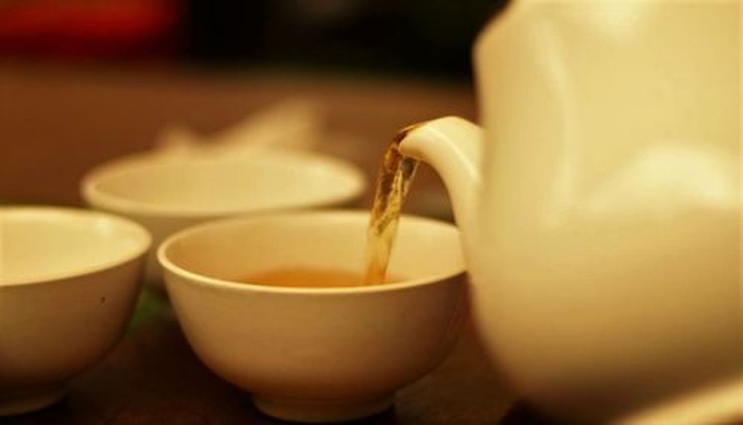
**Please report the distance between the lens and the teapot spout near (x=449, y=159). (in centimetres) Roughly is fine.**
42 centimetres

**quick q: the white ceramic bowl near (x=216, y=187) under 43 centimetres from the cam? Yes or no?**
no

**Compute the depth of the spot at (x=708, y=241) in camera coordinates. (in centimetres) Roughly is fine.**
37 centimetres

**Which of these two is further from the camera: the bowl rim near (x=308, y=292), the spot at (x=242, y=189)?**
the spot at (x=242, y=189)

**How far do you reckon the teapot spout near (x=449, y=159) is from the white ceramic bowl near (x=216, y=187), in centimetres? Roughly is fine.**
23 centimetres

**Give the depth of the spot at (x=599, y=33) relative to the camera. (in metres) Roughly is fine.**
0.38 metres

